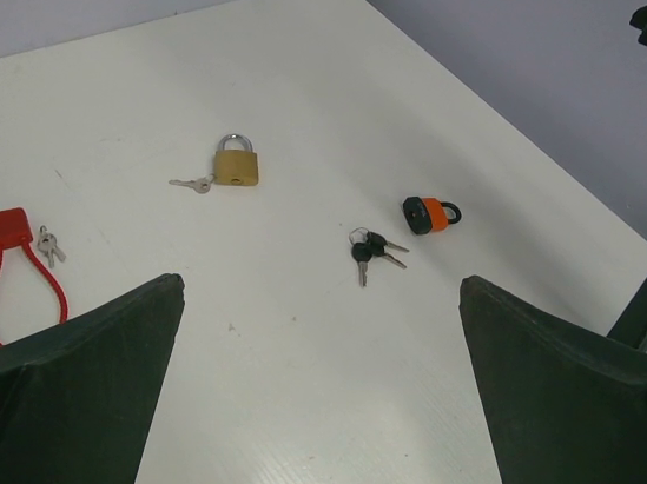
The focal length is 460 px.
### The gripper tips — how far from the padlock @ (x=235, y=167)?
38.9 centimeters

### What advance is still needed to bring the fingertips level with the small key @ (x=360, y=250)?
22.4 centimeters

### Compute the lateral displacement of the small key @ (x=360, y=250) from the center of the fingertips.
right 3.7 centimeters

